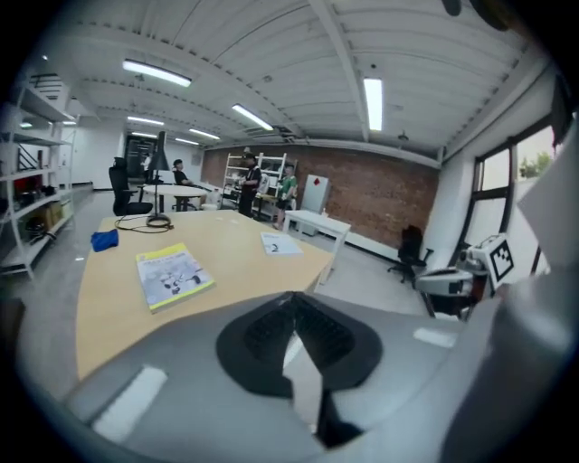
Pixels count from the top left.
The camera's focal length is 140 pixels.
If I'm looking through this camera, how far away is pixel column 181, row 190? Give it in m.
=> 1.72
Where in the image do you see the yellow-edged book, and how far from the camera (in m)? Not visible? Then just say not visible.
=> column 175, row 275, 0.31 metres
Locate a white book with one point. Not visible? Then just say not visible.
=> column 280, row 243
From the camera, how far is pixel column 265, row 233? Give it in m.
=> 0.82
